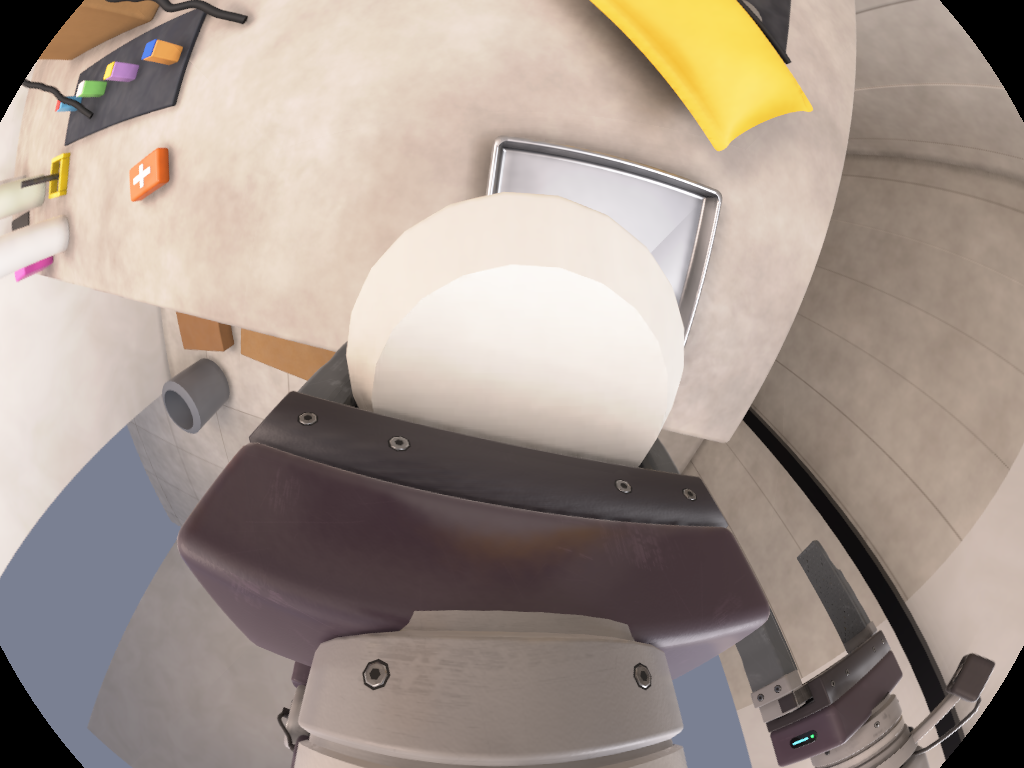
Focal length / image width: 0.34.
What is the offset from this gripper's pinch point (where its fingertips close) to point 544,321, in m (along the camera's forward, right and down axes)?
(-0.118, 0.015, 0.006)

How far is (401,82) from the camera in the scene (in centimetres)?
26.5

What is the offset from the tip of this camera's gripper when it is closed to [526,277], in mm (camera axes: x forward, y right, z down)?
(-122, 11, -2)

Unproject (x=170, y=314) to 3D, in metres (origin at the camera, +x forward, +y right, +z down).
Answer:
(1.259, -1.945, -0.396)

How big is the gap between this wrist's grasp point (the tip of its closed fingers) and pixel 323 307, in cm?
31.8

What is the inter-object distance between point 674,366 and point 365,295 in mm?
79

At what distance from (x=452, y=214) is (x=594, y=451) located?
6.6 cm

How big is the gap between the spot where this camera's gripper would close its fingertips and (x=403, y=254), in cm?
11.4

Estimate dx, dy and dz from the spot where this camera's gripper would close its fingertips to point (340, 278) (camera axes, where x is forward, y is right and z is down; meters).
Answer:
(0.188, -0.200, -0.110)

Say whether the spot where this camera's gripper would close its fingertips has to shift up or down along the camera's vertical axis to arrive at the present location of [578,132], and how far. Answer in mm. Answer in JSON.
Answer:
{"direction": "up", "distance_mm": 255}

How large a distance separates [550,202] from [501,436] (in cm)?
5.5

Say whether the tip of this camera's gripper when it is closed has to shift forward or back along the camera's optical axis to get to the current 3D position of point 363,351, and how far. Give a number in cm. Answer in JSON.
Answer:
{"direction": "back", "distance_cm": 10.8}

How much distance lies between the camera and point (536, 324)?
6.7 centimetres

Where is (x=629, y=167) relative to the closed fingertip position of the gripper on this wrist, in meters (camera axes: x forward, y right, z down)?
(0.111, 0.130, -0.206)

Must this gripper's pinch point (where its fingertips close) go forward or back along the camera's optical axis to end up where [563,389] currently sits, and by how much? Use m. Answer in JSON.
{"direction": "back", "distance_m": 0.110}

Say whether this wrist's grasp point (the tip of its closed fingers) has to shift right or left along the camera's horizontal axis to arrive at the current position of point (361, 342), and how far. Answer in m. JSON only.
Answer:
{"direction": "left", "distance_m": 0.028}

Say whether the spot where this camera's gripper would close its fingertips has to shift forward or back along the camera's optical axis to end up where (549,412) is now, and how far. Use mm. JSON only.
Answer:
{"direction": "back", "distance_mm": 107}

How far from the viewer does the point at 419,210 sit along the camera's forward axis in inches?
13.42

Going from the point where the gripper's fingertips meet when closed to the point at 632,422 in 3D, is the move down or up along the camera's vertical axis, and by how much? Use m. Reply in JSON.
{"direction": "down", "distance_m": 0.027}

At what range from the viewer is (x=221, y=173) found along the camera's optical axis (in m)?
0.285
